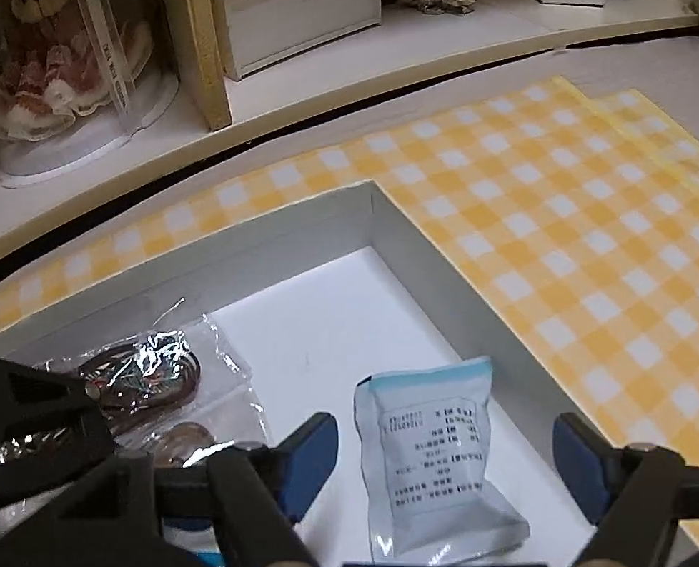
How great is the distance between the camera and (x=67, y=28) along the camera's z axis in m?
0.36

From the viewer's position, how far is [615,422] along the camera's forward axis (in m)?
0.25

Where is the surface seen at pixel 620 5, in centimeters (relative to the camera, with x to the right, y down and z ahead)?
(33.7, -37.2, 56.1)

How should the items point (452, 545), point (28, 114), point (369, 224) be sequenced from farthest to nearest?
point (28, 114) → point (369, 224) → point (452, 545)

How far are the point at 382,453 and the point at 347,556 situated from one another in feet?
0.17

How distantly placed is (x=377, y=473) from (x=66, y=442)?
0.14m

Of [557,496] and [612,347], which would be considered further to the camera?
[612,347]

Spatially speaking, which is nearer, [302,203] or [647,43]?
[302,203]

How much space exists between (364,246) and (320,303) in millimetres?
49

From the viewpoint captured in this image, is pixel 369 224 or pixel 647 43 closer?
pixel 369 224

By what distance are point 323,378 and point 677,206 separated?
28.9 centimetres

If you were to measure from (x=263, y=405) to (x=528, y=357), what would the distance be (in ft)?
0.43

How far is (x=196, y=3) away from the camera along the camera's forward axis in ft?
1.02

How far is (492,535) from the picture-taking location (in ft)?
0.67

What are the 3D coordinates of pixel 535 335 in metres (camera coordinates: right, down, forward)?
(0.104, 0.030, 0.286)

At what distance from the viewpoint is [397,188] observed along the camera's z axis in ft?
1.20

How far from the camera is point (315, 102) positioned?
41.1 cm

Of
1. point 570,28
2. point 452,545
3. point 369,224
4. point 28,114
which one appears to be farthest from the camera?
point 570,28

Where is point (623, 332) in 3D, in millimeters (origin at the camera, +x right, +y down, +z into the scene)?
(160, 29, 283)

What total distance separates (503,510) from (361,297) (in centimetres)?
14.5

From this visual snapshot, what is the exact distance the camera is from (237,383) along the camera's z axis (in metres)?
0.27

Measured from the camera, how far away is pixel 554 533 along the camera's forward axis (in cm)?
21.2

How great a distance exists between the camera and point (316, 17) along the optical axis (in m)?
0.46
